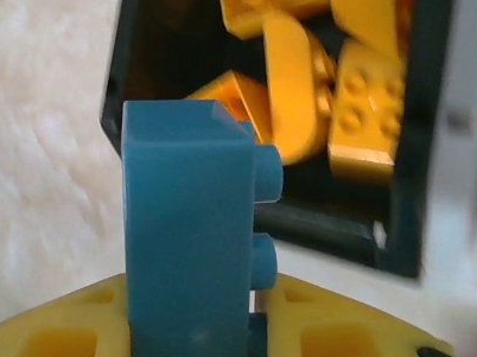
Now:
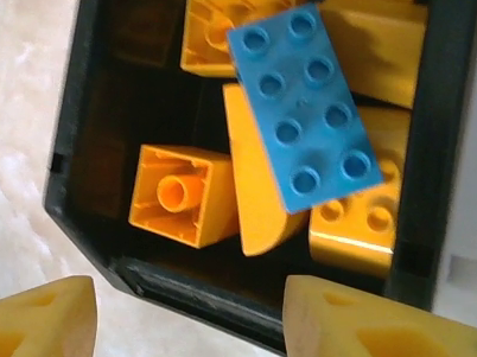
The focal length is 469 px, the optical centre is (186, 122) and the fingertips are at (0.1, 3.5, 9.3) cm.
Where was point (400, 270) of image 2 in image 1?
[409, 129]
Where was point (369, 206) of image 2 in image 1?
[380, 118]
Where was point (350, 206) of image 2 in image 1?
[364, 120]
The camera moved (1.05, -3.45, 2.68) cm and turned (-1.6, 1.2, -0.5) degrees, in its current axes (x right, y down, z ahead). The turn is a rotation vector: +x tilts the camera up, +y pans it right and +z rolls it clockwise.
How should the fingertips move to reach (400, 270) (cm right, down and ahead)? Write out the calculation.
In image 1: (409, 129)
Lens distortion: small
With the camera's turn undone = (409, 129) rotated by (1.6, -1.2, 0.5) degrees = (397, 118)
Parallax in y = 118 − 270 = -152 px
Pixels from centre = 118 − 122 = -4 px
Depth = (focal length × move down − pixels from centre × move ahead) / parallax = (469 × (-3.45) − (-4) × 2.68) / (-152) = (-1618.05 − (-10.72)) / (-152) = -1607.33 / (-152) = 10.6 cm
Right of the camera = (x − centre x) × depth / focal length = (400 − 186) × 10.6 / 469 = 4.8 cm
Down from the camera = (y − centre y) × depth / focal length = (270 − 122) × 10.6 / 469 = 3.3 cm
From the fingertips = (right, down, depth) − fingertips = (4.8, 3.3, 10.6) − (0.1, 3.5, 9.3) = (4.7, -0.2, 1.3) cm
Between the fingers? maybe
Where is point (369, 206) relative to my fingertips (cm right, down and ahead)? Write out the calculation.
In image 1: (380, 118)
Lens distortion: small
With the camera's turn undone = (380, 118) rotated by (1.6, -1.2, 0.5) degrees = (369, 107)
Parallax in y = 107 − 206 = -99 px
Pixels from centre = 107 − 122 = -15 px
Depth = (focal length × move down − pixels from centre × move ahead) / parallax = (469 × (-3.45) − (-15) × 2.68) / (-99) = (-1618.05 − (-40.2)) / (-99) = -1577.85 / (-99) = 15.9 cm
Right of the camera = (x − centre x) × depth / focal length = (369 − 186) × 15.9 / 469 = 6.2 cm
Down from the camera = (y − centre y) × depth / focal length = (206 − 122) × 15.9 / 469 = 2.8 cm
From the fingertips = (right, down, depth) − fingertips = (6.2, 2.8, 15.9) − (0.1, 3.5, 9.3) = (6.1, -0.7, 6.6) cm
Between the fingers? no
